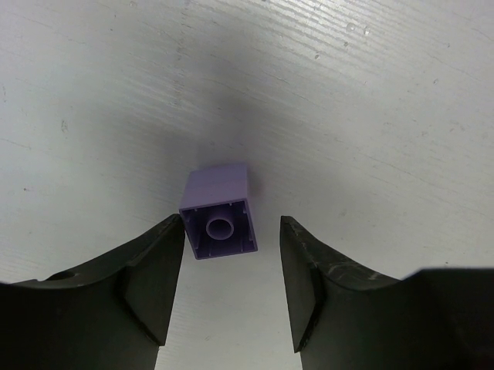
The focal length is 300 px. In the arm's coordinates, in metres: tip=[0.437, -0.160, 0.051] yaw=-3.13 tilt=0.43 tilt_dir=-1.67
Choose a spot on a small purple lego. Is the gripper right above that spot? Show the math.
Small purple lego: at (214, 212)
Spot straight below the gripper: (230, 221)
Offset right in the picture ≈ -0.007 m
Offset up in the picture ≈ 0.010 m
Picture right, in the arm's axes = (cos(yaw), sin(yaw)) = (cos(-3.13), sin(-3.13)) = (-1.000, -0.012)
Picture up, in the arm's axes = (-sin(yaw), cos(yaw)) = (0.012, -1.000)
Move = offset right × picture right + offset up × picture up = -0.007 × (-1.000, -0.012) + 0.010 × (0.012, -1.000) = (0.007, -0.010) m
New position = tip + move = (0.437, -0.160) + (0.007, -0.010) = (0.444, -0.170) m
Distance to move = √(0.007² + (-0.010)²) = 0.012 m
Lined up (within 0.02 m)? 0.012 < 0.02, so yes
